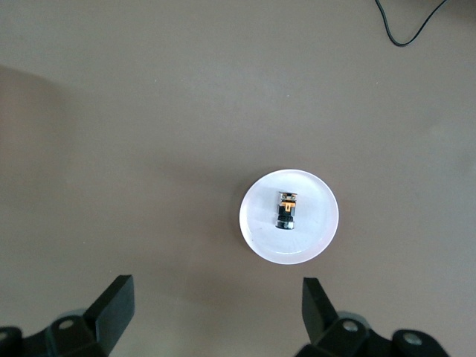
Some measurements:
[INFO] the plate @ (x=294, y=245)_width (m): 0.183
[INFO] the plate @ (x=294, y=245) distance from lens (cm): 55.9
